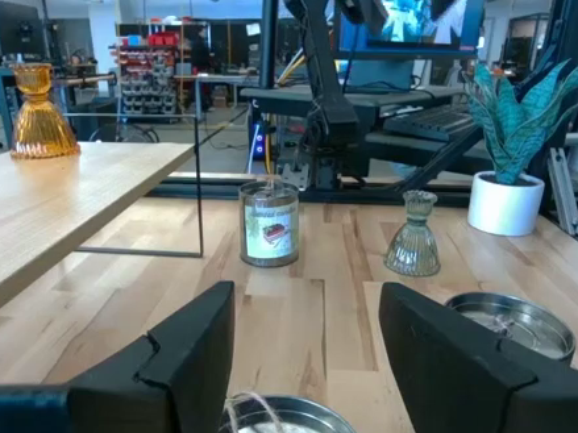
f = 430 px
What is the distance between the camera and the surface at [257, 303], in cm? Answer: 31.7
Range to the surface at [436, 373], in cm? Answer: 7.9
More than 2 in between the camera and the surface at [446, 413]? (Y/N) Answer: Y.
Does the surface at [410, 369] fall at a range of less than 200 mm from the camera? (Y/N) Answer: Y.
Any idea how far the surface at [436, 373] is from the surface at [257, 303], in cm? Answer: 24.6
